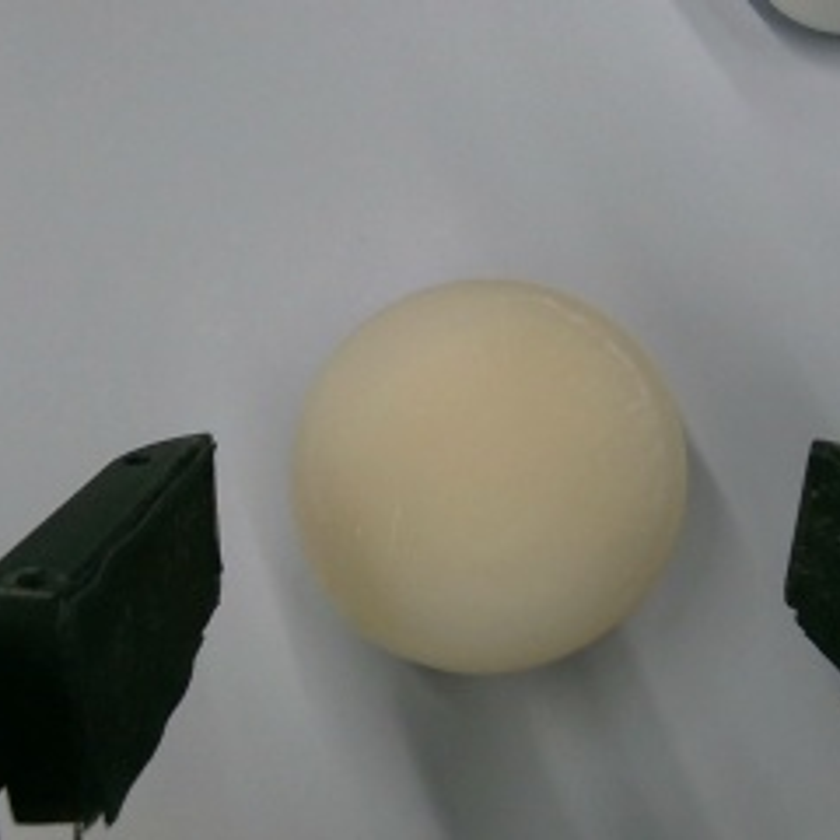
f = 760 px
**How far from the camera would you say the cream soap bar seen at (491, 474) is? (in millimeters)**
Approx. 114 millimeters

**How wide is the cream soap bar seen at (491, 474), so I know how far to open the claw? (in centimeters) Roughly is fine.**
Approx. 6 centimeters

